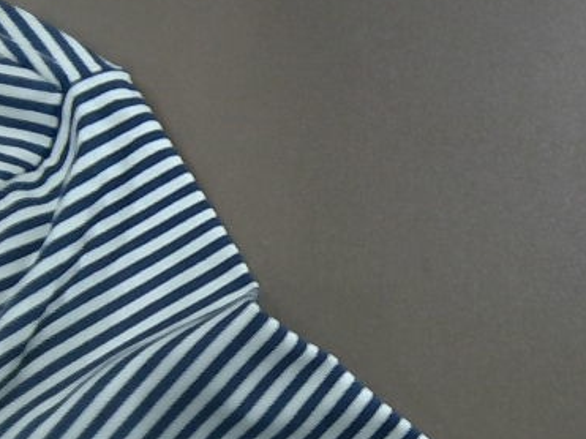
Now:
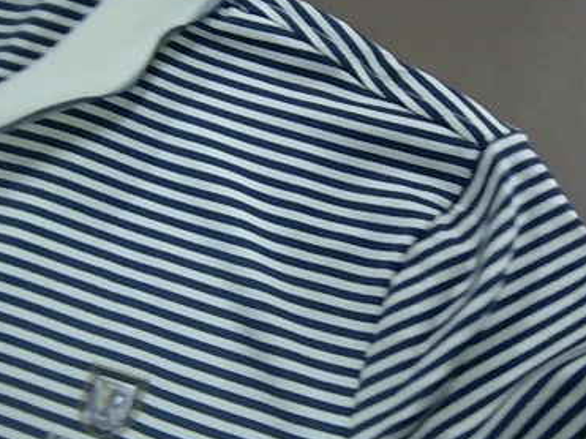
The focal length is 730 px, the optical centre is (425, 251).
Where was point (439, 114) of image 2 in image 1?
[25, 55]
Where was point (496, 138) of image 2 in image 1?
[82, 77]
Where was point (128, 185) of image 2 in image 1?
out of view
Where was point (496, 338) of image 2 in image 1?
[65, 311]
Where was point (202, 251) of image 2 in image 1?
out of view
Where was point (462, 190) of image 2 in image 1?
[51, 142]
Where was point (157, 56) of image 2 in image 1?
out of view
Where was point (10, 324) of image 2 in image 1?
out of view
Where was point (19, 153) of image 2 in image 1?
out of view
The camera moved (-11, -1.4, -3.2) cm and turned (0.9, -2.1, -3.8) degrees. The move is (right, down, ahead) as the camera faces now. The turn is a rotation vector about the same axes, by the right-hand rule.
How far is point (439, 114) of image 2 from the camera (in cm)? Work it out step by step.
Match in image 1: (25, 55)
Lens distortion: small
With the camera's turn undone = (25, 55) rotated by (-0.9, 2.1, 3.8) degrees = (74, 46)
Disparity in x = 74 − 439 = -365 px
Pixels from centre = 74 − 425 = -351 px
Depth = (focal length × move right − pixels from centre × move ahead) ÷ disparity = (730 × (-11) − (-351) × (-3.2)) ÷ (-365) = (-8030 − 1123.2) ÷ (-365) = -9153.2 ÷ (-365) = 25.1 cm
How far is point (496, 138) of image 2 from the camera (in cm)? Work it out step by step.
Match in image 1: (82, 77)
Lens distortion: small
With the camera's turn undone = (82, 77) rotated by (-0.9, 2.1, 3.8) degrees = (127, 71)
Disparity in x = 127 − 496 = -369 px
Pixels from centre = 127 − 425 = -298 px
Depth = (focal length × move right − pixels from centre × move ahead) ÷ disparity = (730 × (-11) − (-298) × (-3.2)) ÷ (-369) = (-8030 − 953.6) ÷ (-369) = -8983.6 ÷ (-369) = 24.3 cm
